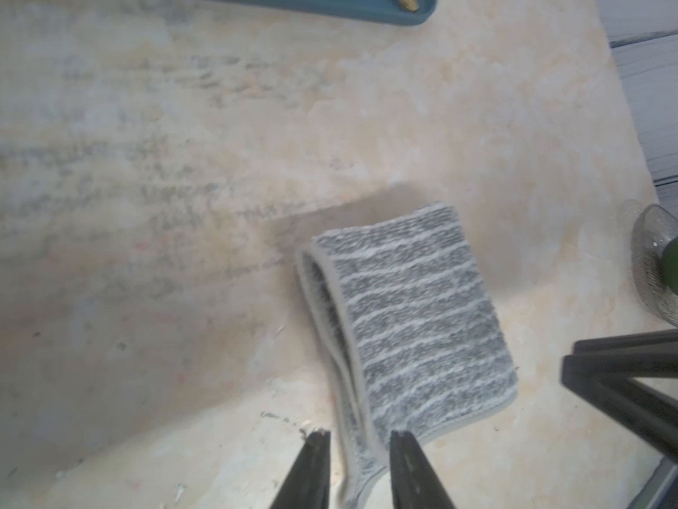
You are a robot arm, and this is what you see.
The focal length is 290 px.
(1) In 3D, how far are the fingertips from the dishcloth? (Unit: cm)
Solution: Estimated at 8.0 centimeters.
